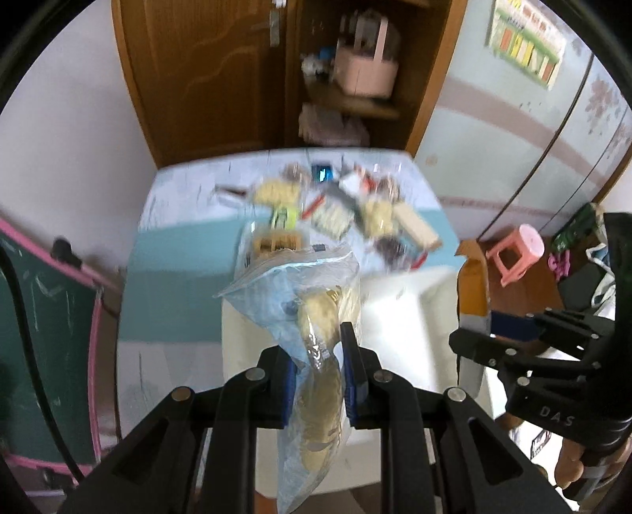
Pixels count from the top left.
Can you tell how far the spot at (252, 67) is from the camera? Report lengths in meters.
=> 0.854 metres
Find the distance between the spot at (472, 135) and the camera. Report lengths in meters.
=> 0.640 metres
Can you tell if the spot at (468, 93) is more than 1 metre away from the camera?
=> no
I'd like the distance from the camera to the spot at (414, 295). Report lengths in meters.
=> 0.365 metres
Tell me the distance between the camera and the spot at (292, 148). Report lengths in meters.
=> 1.313 metres
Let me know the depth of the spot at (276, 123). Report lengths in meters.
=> 1.183 metres
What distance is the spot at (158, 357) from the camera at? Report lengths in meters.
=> 0.298 metres
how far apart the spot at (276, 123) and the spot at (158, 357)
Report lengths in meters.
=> 1.297 metres
